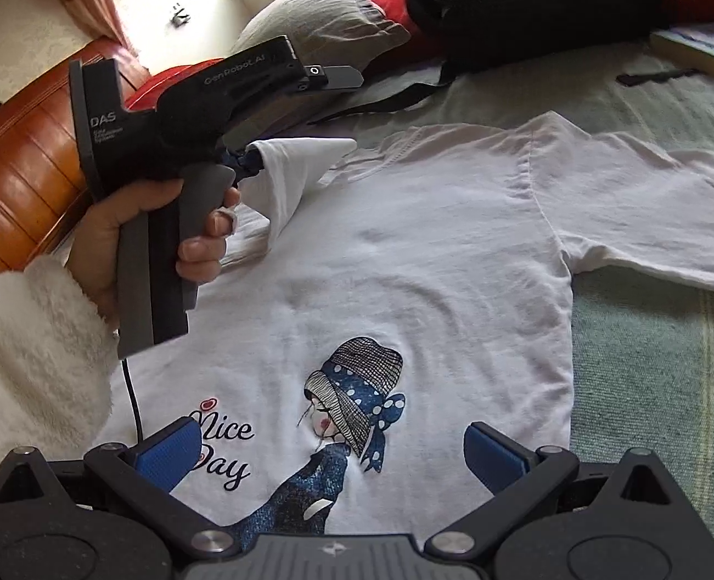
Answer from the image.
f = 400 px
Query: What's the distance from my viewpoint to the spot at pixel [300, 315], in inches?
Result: Approximately 11.2 in
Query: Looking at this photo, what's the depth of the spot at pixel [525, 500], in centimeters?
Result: Approximately 6.5 cm
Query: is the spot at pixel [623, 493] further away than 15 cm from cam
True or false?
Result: False
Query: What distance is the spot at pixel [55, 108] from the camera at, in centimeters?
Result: Approximately 108.6 cm
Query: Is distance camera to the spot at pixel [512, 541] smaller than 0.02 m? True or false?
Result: False
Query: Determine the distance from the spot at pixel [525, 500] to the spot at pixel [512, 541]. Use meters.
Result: Approximately 0.015 m
